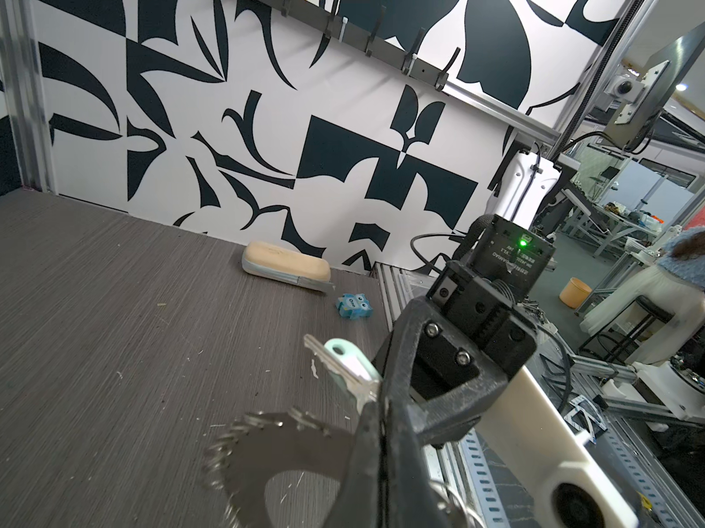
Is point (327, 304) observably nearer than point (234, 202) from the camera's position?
Yes

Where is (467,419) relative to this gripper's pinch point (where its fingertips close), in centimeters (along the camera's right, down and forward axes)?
(4.5, 1.9, 3.8)

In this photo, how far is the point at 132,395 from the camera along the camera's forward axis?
388 millimetres

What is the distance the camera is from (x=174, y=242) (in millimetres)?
621

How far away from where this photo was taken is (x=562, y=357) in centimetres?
73.5

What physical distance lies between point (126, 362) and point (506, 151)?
79.5 cm

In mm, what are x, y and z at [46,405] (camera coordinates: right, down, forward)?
(-326, 141, 358)

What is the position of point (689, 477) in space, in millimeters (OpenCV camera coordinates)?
(799, 477, 641)

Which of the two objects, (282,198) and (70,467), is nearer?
(70,467)

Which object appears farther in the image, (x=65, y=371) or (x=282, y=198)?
(x=282, y=198)

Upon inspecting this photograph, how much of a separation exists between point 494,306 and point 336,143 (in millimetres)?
561

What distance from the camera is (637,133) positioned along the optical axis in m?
0.49

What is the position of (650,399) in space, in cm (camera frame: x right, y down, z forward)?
(77.5, 33.1, 70.6)

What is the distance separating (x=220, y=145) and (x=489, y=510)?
757mm

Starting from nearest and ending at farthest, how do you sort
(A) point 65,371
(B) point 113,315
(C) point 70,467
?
(C) point 70,467
(A) point 65,371
(B) point 113,315

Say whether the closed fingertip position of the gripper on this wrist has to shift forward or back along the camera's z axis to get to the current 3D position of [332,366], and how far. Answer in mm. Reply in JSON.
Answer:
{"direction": "forward", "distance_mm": 28}

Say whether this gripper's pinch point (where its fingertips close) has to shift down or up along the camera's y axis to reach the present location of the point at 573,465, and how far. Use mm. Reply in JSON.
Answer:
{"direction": "down", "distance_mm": 43}

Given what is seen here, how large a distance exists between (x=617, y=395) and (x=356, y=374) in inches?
34.72

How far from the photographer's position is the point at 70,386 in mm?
376

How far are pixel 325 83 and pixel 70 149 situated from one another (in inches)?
20.47

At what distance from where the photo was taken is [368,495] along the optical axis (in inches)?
2.27

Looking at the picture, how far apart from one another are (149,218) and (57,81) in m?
0.26

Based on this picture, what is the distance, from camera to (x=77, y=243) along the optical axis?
54.3cm

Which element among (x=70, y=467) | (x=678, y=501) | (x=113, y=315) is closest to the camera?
(x=70, y=467)

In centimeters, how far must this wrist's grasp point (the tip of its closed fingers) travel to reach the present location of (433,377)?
7.7

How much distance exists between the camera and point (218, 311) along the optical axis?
52.2 centimetres

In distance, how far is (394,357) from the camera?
13.4 cm
